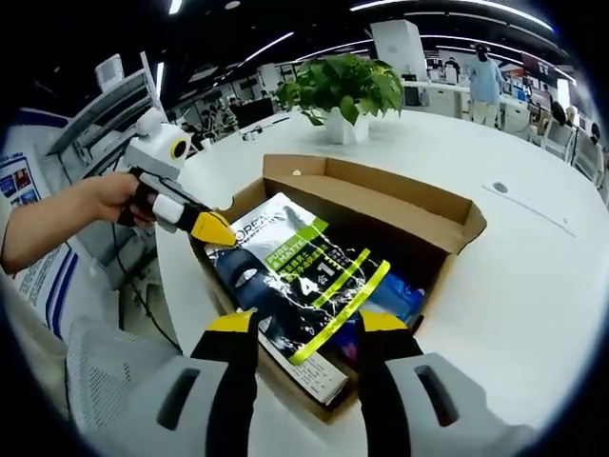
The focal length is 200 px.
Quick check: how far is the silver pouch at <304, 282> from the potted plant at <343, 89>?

That's roughly 49.2cm.

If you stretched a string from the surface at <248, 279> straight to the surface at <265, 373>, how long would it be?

Roughly 11.4cm in a straight line.

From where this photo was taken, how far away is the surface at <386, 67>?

The camera is 40.6cm from the surface at <386, 67>.

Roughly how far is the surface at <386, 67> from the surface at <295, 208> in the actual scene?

They're about 52.7cm apart.

